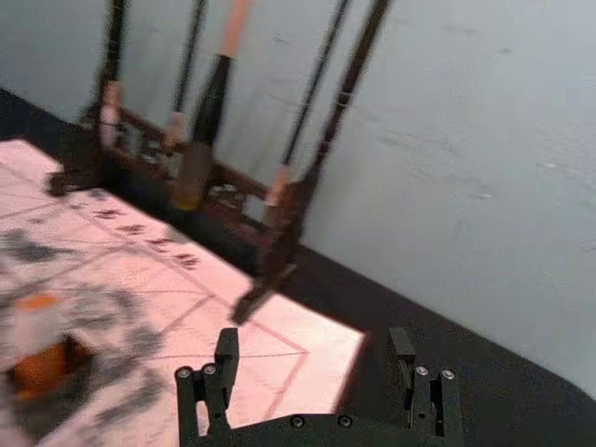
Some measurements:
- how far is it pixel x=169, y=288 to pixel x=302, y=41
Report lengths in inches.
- 11.8 inches
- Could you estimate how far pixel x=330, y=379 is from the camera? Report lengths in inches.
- 11.8 inches
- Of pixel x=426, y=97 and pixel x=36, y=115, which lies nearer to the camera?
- pixel x=426, y=97
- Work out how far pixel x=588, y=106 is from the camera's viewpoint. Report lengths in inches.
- 13.2 inches
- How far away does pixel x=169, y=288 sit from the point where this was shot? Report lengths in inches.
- 12.9 inches
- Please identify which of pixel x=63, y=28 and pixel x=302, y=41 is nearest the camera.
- pixel x=302, y=41
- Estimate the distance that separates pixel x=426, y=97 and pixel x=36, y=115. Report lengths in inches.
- 21.7 inches
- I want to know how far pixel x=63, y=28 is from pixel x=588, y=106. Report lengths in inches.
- 25.7 inches
